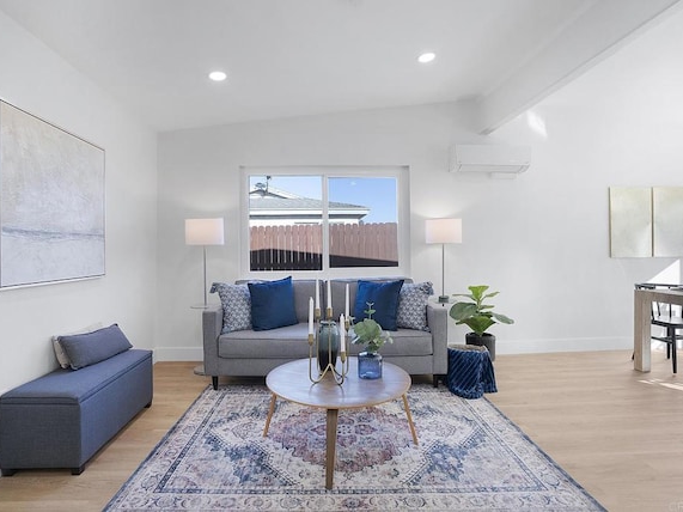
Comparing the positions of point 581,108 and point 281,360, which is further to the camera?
point 581,108

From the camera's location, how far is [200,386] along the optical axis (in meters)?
3.40

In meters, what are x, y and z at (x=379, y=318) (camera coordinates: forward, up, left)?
(3.51, -0.56, -0.34)

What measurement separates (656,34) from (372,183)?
261cm

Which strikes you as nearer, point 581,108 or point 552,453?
point 552,453

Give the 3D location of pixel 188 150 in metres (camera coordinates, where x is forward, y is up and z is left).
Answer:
(4.23, 1.16, 1.68)

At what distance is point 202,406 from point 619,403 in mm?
3184

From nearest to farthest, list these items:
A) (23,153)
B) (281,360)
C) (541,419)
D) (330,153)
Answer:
(23,153) < (541,419) < (281,360) < (330,153)

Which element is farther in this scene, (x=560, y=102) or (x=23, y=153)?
(x=560, y=102)

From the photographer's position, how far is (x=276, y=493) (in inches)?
75.1

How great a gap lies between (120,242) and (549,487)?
3.59m

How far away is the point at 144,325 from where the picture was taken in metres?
3.93

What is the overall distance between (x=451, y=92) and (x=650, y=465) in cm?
350

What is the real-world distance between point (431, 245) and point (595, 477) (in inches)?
106

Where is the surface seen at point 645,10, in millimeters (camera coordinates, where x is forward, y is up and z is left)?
(2284, 1392, -1715)

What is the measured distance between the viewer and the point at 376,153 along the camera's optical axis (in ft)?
14.4

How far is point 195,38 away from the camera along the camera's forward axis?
2.51 meters

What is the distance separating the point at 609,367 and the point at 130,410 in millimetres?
4272

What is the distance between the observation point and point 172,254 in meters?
4.20

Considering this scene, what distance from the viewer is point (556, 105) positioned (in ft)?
14.9

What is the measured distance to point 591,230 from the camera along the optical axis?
4.62 m

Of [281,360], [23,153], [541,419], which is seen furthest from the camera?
[281,360]

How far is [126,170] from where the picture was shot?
3.55 m
